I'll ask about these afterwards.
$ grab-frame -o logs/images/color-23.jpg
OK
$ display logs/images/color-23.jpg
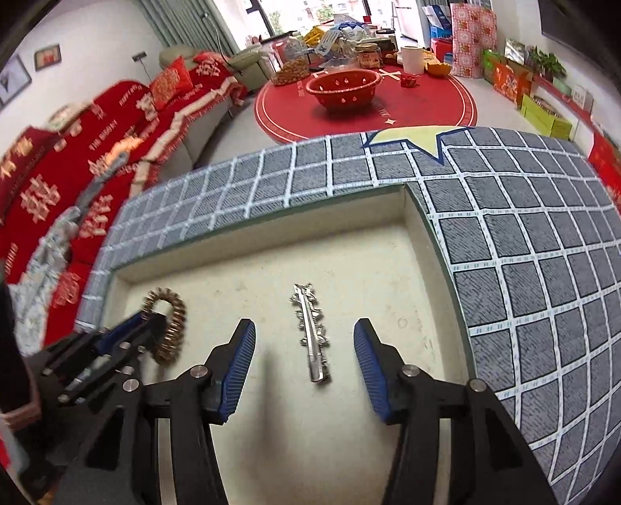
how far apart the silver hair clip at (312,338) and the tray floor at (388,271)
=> 2.5 inches.
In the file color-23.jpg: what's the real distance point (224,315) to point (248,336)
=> 2.6 inches.
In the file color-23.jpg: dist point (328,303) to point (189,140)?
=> 55.1 inches.
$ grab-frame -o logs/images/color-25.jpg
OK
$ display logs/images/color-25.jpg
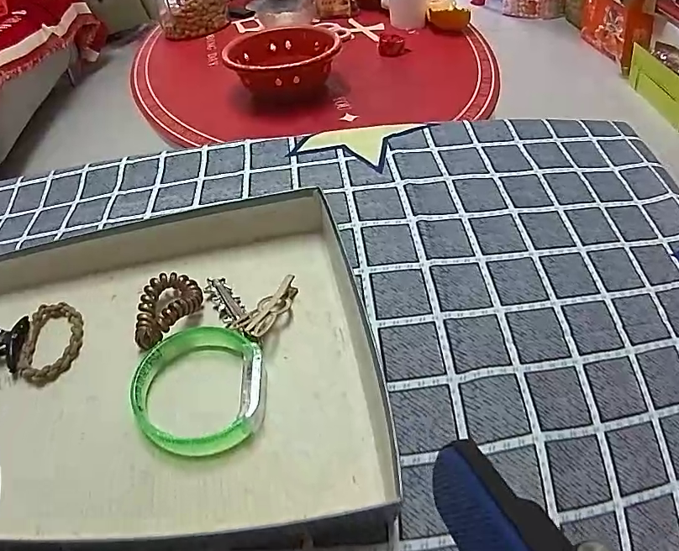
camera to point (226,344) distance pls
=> 11.2 inches.
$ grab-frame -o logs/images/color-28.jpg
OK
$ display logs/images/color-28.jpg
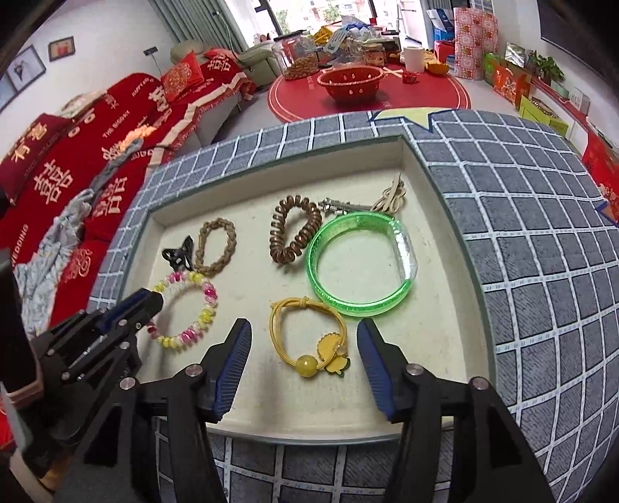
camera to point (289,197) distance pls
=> 7.3 inches.
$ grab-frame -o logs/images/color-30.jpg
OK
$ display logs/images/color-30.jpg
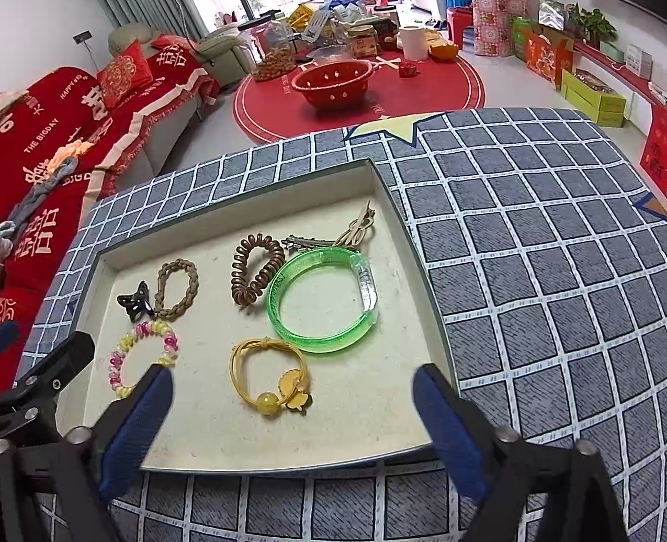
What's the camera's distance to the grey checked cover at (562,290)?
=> 7.2 inches.
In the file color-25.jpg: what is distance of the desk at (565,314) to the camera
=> 11.7 inches.
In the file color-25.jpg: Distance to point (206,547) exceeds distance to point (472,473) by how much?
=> 4.2 inches.
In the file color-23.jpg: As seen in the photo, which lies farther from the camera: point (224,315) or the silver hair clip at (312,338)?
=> Point (224,315).
